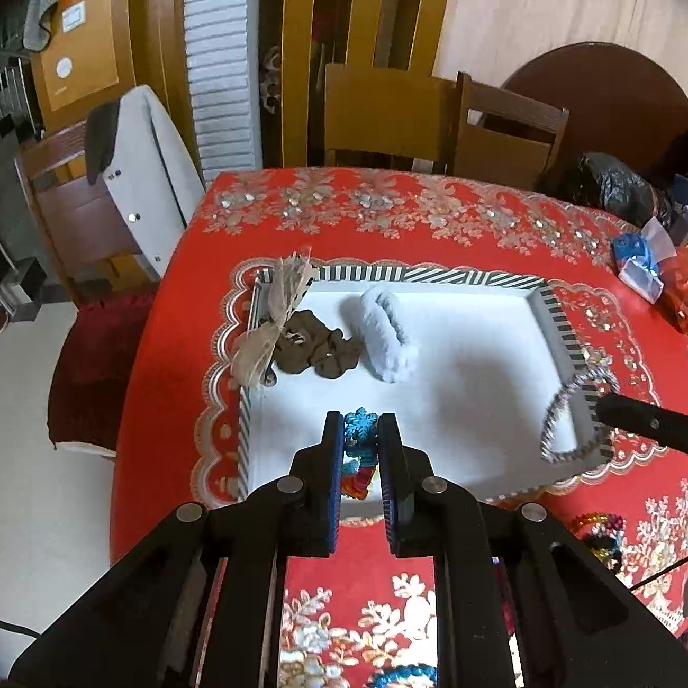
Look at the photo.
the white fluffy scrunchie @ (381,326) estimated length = 8.7 centimetres
